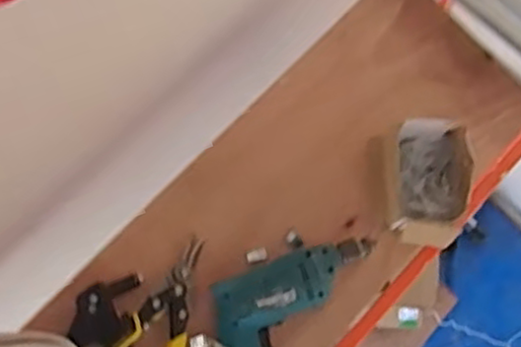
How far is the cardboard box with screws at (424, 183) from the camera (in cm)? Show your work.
Opposite edges: (430, 118), (430, 246)
Real size ~ 17.2 cm
Size in the image = 246 - 118 = 128 px
Focal length ~ 720 px
Distance = focal length * real size / size in the image = 720 * 17.2 / 128 = 96.8 cm
